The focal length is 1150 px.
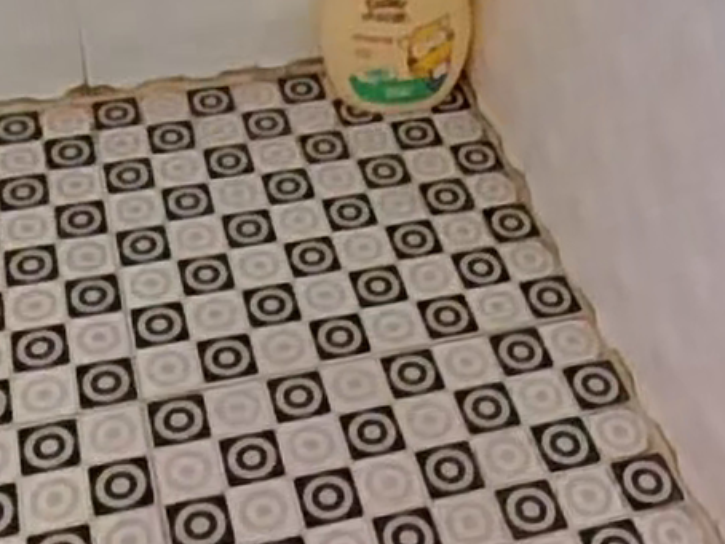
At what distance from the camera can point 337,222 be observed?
30.92 inches

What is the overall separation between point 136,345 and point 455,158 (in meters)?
0.273

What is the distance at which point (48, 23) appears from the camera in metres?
0.805

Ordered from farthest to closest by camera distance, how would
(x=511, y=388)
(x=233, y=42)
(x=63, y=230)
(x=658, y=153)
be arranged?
(x=233, y=42)
(x=63, y=230)
(x=511, y=388)
(x=658, y=153)

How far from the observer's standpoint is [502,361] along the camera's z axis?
710mm

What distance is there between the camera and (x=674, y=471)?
658mm

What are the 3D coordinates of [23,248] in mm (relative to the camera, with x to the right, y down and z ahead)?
(-223, -16, 758)

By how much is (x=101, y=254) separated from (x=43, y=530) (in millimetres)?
203

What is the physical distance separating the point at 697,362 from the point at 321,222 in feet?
0.918

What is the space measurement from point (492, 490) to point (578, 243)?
0.589ft

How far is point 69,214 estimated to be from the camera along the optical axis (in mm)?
782

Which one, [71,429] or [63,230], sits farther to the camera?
[63,230]

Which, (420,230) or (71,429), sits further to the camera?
(420,230)

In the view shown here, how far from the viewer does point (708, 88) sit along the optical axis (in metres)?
0.558

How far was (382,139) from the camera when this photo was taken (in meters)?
0.844

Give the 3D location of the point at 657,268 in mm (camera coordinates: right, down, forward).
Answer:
(164, -2, 635)

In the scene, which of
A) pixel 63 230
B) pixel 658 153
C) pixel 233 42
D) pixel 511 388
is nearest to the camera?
pixel 658 153

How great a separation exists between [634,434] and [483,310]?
0.413 ft

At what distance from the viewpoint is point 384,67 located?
32.58 inches

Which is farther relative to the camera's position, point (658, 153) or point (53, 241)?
point (53, 241)

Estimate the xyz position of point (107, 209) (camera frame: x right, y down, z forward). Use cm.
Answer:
(-17.4, -4.3, 78.6)

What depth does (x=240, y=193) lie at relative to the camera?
2.624ft

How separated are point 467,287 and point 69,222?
0.272 metres
